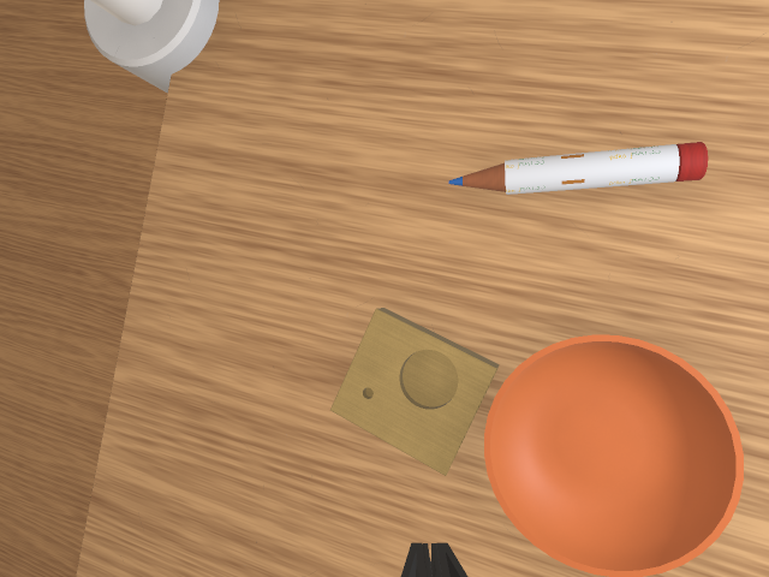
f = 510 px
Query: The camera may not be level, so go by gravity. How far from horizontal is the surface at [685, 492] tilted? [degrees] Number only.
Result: 42
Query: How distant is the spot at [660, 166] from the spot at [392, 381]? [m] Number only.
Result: 0.168
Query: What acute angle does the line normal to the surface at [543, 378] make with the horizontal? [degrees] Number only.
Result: 48
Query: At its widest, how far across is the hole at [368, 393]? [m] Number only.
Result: 0.006
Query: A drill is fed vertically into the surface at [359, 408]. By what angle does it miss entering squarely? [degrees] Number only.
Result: 0
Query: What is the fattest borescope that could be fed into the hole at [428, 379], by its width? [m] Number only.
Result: 0.031
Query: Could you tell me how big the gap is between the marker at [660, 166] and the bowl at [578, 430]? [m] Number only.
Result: 0.074
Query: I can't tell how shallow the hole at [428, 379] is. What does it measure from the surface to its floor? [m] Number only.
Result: 0.007
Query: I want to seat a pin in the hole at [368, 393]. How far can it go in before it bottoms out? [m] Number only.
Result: 0.005
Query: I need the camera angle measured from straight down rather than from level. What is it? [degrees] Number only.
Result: 16
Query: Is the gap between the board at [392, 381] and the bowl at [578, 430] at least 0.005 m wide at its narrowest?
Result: yes
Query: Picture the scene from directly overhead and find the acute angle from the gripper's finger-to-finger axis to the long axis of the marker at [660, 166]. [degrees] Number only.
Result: 2
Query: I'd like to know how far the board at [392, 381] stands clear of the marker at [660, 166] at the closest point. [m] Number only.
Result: 0.077
